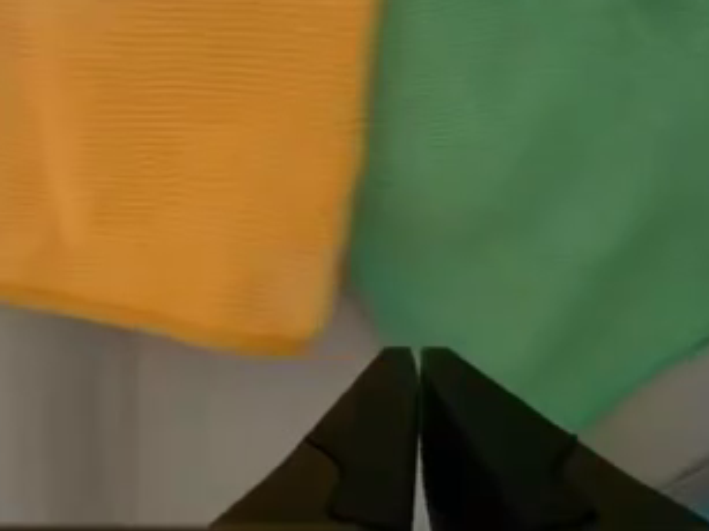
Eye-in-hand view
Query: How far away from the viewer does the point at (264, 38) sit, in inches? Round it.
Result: 6
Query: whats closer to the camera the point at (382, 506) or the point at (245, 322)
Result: point at (382, 506)
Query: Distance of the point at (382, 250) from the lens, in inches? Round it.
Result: 8
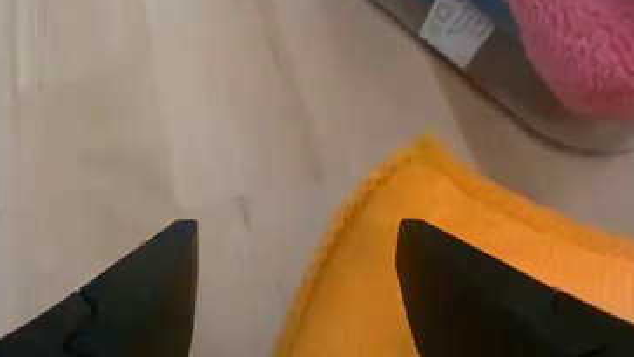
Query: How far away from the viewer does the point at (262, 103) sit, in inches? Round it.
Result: 7
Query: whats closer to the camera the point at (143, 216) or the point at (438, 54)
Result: point at (143, 216)
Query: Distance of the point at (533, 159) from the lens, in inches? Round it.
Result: 7
